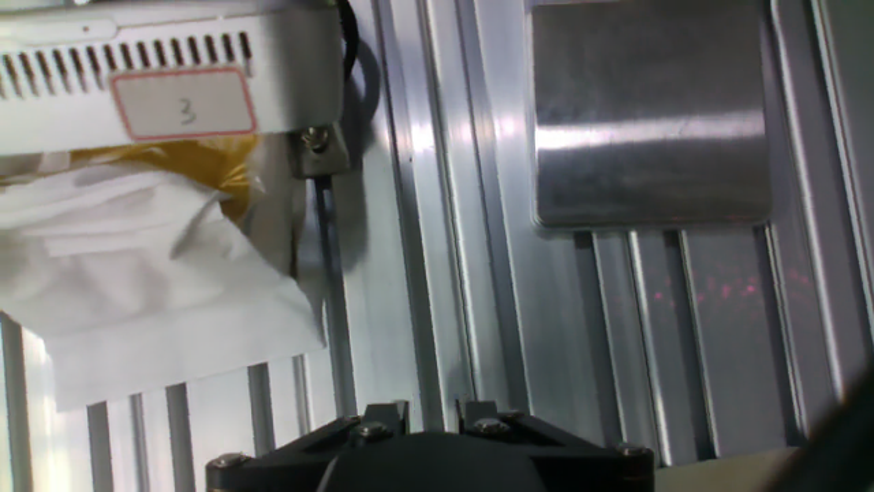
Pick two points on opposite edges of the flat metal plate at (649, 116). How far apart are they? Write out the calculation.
True size ~ 9.5 cm
Opposite edges: (537, 115), (764, 108)
Size in pixels = sqrt((764 - 537)**2 + (115 - 108)**2) = 227 px
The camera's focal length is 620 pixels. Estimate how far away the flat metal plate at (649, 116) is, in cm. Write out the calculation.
Depth = focal length * true size / size in pixels = 620 * 9.5 / 227 = 25.9 cm
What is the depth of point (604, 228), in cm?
27.4
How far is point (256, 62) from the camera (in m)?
0.107
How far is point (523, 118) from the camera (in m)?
0.289
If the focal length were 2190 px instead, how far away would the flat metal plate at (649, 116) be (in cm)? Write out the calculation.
Depth = focal length * true size / size in pixels = 2190 * 9.5 / 227 = 91.7 cm
